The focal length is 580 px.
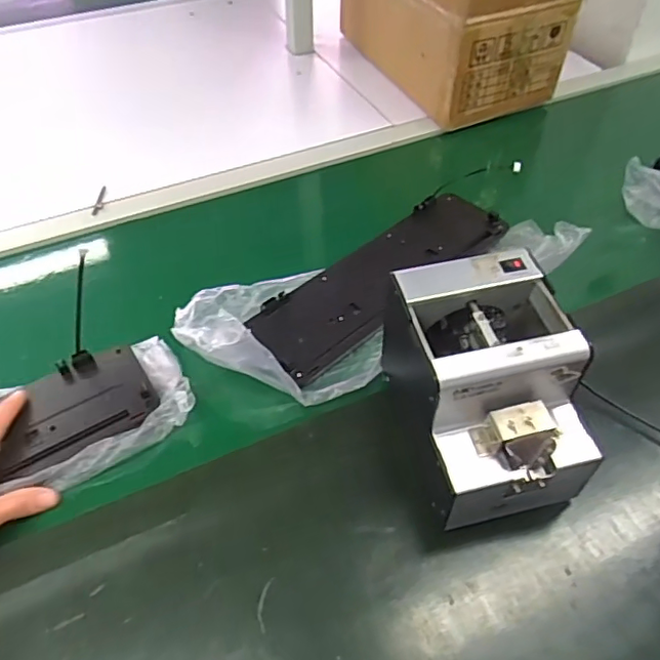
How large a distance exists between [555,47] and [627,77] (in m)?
0.255

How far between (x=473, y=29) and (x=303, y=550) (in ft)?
2.338

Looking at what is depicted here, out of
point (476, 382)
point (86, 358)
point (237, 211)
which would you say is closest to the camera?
point (476, 382)

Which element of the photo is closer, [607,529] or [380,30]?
[607,529]

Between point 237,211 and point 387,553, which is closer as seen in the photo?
point 387,553

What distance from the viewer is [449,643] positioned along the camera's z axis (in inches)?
17.44

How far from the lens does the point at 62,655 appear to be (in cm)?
43.7

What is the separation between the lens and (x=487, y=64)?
84.2 cm

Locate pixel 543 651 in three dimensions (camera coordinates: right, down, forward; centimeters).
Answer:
(15.9, 24.0, 43.3)

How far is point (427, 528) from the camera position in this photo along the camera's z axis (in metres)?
0.501

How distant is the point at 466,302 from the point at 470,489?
154 mm

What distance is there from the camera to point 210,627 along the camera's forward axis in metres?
0.449

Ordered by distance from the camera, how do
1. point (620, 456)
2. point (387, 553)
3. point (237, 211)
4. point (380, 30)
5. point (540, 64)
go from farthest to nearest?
point (237, 211) > point (380, 30) > point (540, 64) > point (620, 456) > point (387, 553)

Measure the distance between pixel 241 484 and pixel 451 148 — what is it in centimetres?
66.1

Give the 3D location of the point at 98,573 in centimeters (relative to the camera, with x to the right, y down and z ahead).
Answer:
(-18.8, 19.8, 47.3)

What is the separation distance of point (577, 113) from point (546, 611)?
956 millimetres

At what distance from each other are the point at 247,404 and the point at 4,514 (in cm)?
25.6

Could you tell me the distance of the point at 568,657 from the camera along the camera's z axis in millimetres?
431

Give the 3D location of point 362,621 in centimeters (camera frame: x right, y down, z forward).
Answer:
(2.5, 22.7, 45.3)

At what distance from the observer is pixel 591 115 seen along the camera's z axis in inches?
43.52

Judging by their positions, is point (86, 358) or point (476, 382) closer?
point (476, 382)

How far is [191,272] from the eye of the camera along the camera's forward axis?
147.2 cm

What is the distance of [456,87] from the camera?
2.785 feet
